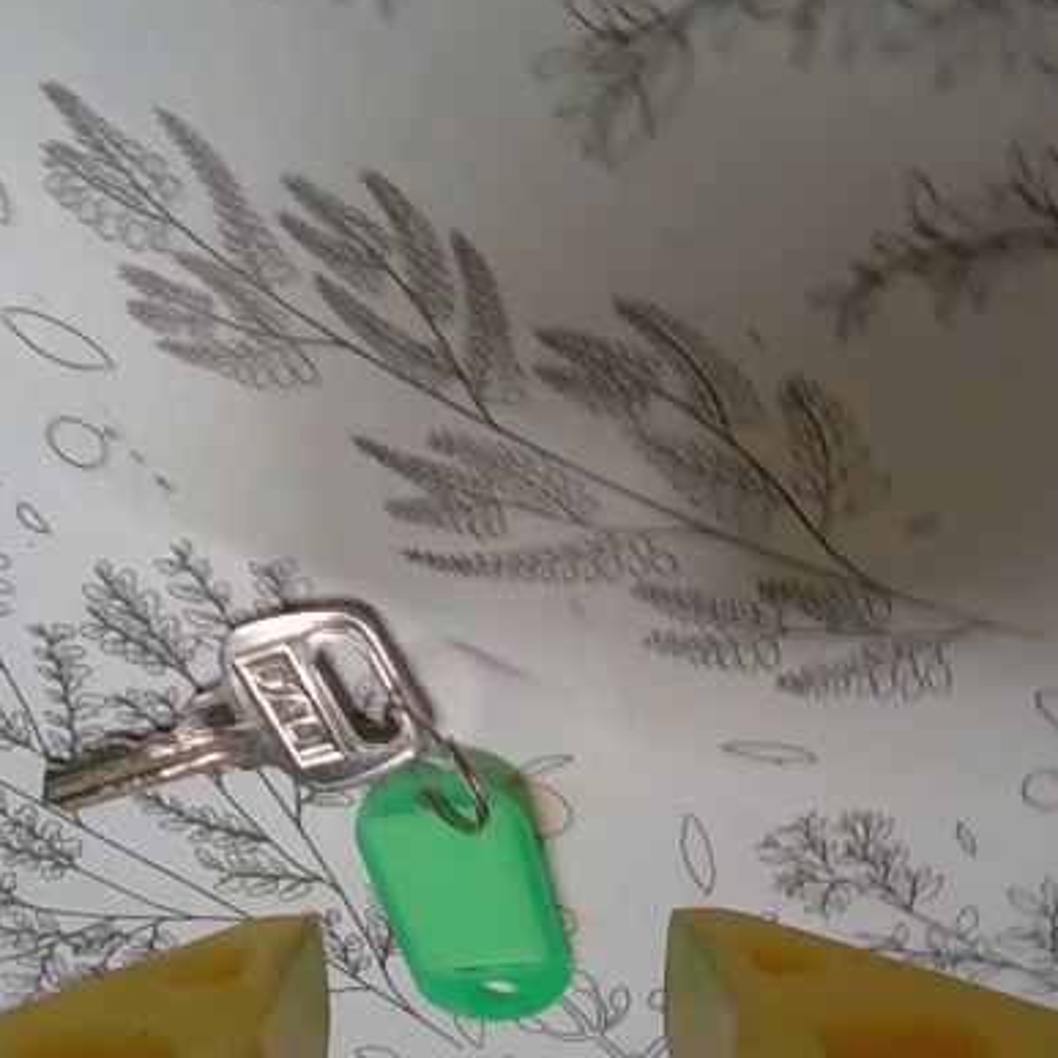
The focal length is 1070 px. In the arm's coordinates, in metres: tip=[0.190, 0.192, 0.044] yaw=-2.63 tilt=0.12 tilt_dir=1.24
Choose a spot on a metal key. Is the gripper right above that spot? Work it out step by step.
Metal key: pixel (277, 712)
Going straight down, the gripper lands at: (518, 703)
Error right in the picture ≈ -0.028 m
Error up in the picture ≈ -0.001 m
Picture right, in the arm's axes = (cos(yaw), sin(yaw)) = (cos(-2.63), sin(-2.63)) = (-0.872, -0.490)
Picture up, in the arm's axes = (-sin(yaw), cos(yaw)) = (0.490, -0.872)
Move = error right * picture right + error up * picture up = -0.028 * (-0.872, -0.490) + (-0.001) * (0.490, -0.872) = (0.024, 0.015) m
Goal = tip + move = (0.190, 0.192) + (0.024, 0.015) = (0.214, 0.207) m
Distance to move = sqrt(0.024^2 + 0.015^2) = 0.028 m
Lined up (within 0.02 m)? 0.028 >= 0.02, so no
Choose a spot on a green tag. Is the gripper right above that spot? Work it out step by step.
Green tag: pixel (466, 898)
Going straight down, the gripper lands at: (518, 703)
Error right in the picture ≈ -0.006 m
Error up in the picture ≈ -0.029 m
Picture right, in the arm's axes = (cos(yaw), sin(yaw)) = (cos(-2.63), sin(-2.63)) = (-0.872, -0.490)
Picture up, in the arm's axes = (-sin(yaw), cos(yaw)) = (0.490, -0.872)
Move = error right * picture right + error up * picture up = -0.006 * (-0.872, -0.490) + (-0.029) * (0.490, -0.872) = (-0.009, 0.028) m
Goal = tip + move = (0.190, 0.192) + (-0.009, 0.028) = (0.181, 0.220) m
Distance to move = sqrt((-0.009)^2 + 0.028^2) = 0.029 m
Lined up (within 0.02 m)? 0.029 >= 0.02, so no
